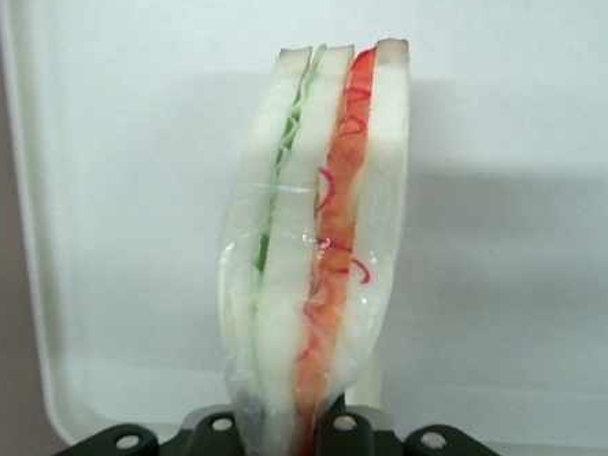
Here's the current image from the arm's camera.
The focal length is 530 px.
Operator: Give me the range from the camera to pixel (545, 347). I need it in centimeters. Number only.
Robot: 26.6
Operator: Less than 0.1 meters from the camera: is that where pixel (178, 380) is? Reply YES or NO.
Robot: NO
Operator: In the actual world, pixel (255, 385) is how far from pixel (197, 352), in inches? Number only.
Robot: 6.7
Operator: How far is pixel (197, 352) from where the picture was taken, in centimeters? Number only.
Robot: 28.9
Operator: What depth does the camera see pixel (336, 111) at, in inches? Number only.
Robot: 6.7
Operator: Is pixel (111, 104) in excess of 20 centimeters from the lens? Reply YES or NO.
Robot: YES
